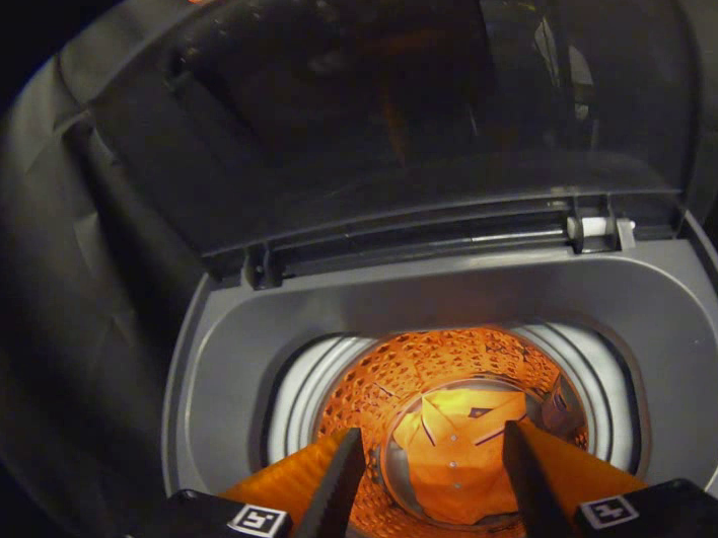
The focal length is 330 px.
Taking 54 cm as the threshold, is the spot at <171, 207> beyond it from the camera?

nope

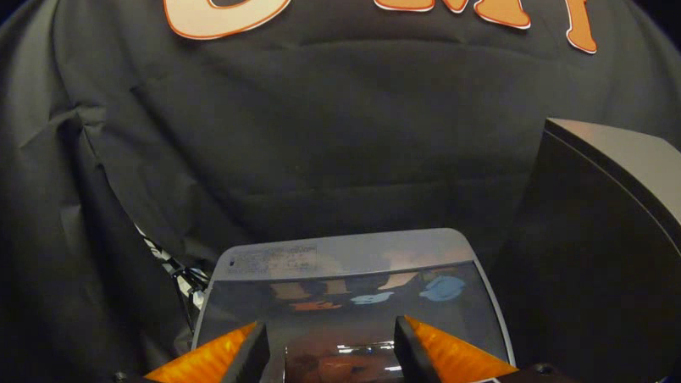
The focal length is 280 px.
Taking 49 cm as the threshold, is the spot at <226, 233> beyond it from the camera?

yep

